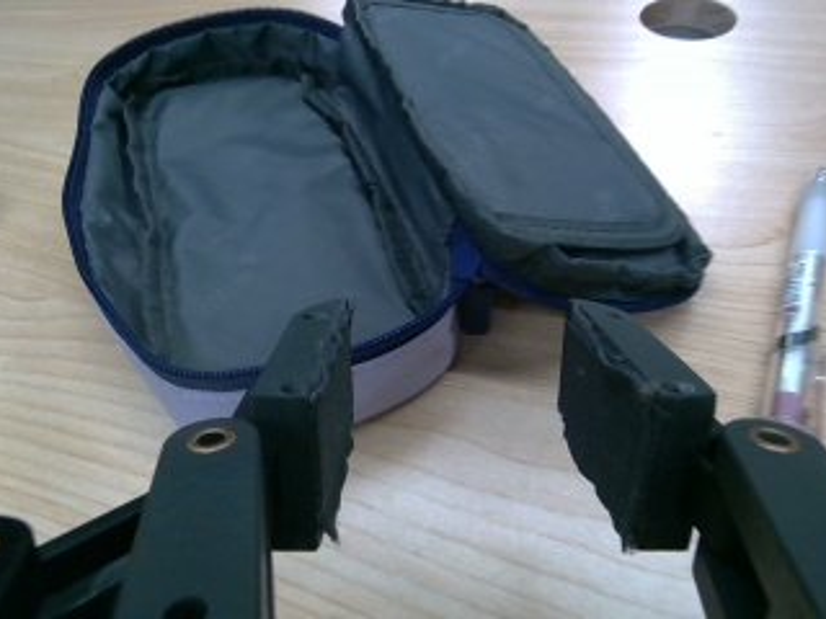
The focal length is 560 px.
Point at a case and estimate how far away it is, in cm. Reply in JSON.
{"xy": [378, 161], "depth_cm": 23.6}
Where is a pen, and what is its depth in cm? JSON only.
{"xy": [793, 406], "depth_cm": 16.0}
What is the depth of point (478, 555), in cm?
15.2
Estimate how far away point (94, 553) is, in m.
0.062
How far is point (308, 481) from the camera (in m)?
0.074
